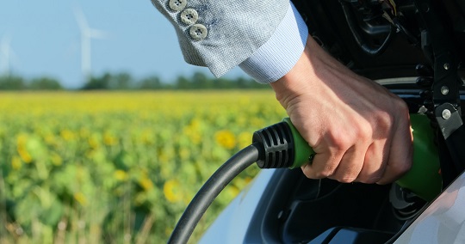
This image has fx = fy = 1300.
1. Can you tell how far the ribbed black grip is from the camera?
I'd estimate 4.7 feet.
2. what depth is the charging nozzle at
Around 4.6 feet.
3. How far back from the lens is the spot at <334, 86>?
About 4.5 feet from the camera.
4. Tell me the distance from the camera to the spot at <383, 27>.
About 4.8 feet.
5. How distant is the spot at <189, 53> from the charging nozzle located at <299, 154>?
~0.5 feet
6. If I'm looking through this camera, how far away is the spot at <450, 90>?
Close to 4.4 feet.
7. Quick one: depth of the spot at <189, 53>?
Roughly 4.5 feet from the viewpoint.
